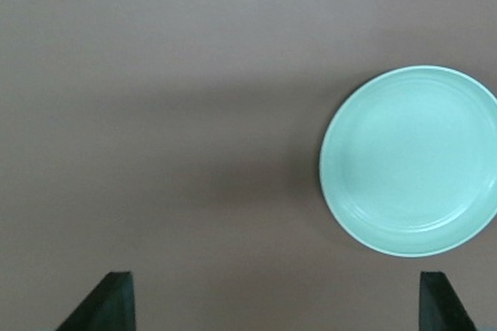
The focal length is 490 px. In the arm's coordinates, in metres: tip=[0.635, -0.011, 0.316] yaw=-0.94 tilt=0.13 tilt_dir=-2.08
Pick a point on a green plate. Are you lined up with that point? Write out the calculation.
Green plate: pixel (417, 159)
Going straight down, the gripper lands at: (279, 95)
Error right in the image ≈ 0.139 m
Error up in the image ≈ -0.071 m
Image right, in the arm's axes = (cos(yaw), sin(yaw)) = (cos(-0.94), sin(-0.94)) = (0.590, -0.808)
Image up, in the arm's axes = (-sin(yaw), cos(yaw)) = (0.808, 0.590)
Move = error right · image right + error up · image up = 0.139 · (0.590, -0.808) + (-0.071) · (0.808, 0.590) = (0.025, -0.154) m
Target = tip + move = (0.635, -0.011) + (0.025, -0.154) = (0.660, -0.165) m
Length of the move = √(0.025² + (-0.154)²) = 0.156 m
Lined up (within 0.02 m)? 0.156 ≥ 0.02, so no
